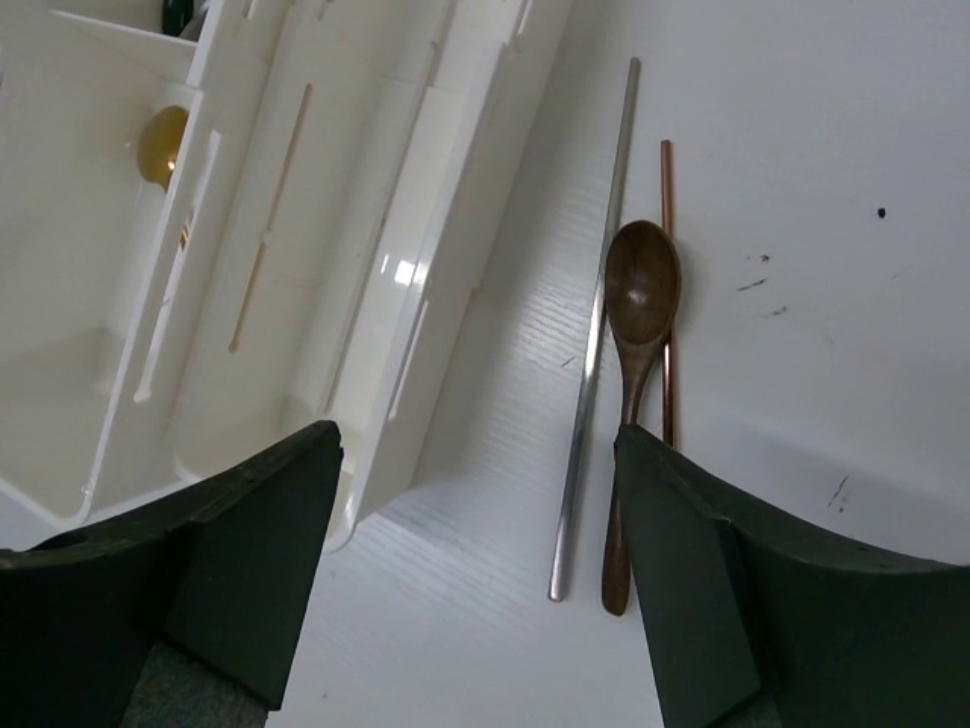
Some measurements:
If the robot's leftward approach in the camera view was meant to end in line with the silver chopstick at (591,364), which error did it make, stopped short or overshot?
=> overshot
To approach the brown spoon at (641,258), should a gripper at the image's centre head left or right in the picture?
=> right
